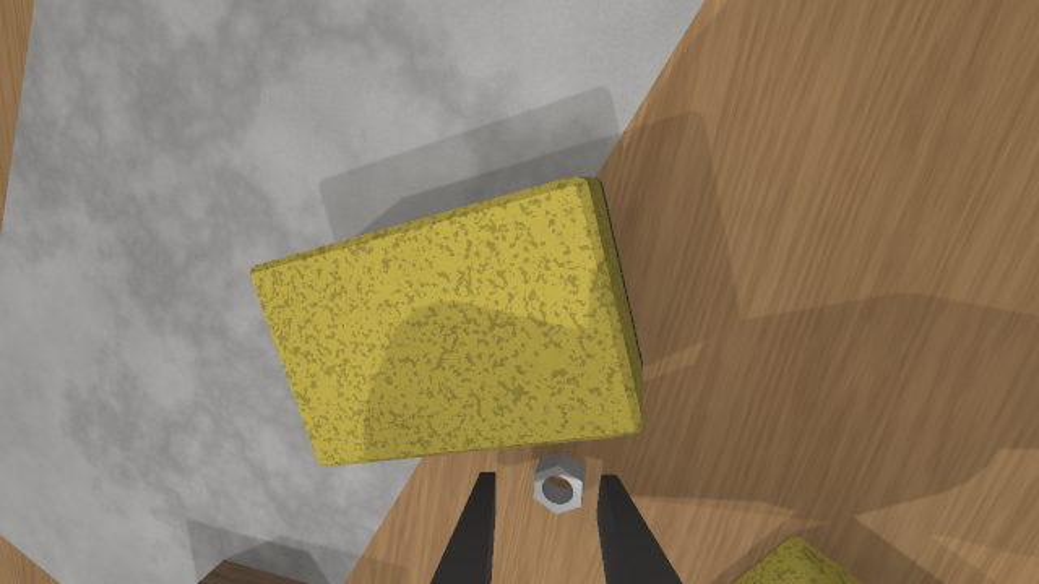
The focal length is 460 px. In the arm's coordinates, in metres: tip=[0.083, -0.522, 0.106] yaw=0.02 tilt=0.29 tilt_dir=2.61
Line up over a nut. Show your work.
Nut: pixel (557, 493)
Spot straight below the gripper: (554, 468)
Error right in the picture: about 0.003 m
Error up in the picture: about -0.007 m
Picture right, in the arm's axes = (cos(yaw), sin(yaw)) = (cos(0.02), sin(0.02)) = (1.000, 0.020)
Picture up, in the arm's axes = (-sin(yaw), cos(yaw)) = (-0.020, 1.000)
Move = error right * picture right + error up * picture up = 0.003 * (1.000, 0.020) + (-0.007) * (-0.020, 1.000) = (0.003, -0.007) m
New position = tip + move = (0.083, -0.522) + (0.003, -0.007) = (0.086, -0.529) m
Distance to move = sqrt(0.003^2 + (-0.007)^2) = 0.008 m
Already lined up (within 0.02 m)? 0.008 < 0.02, so yes
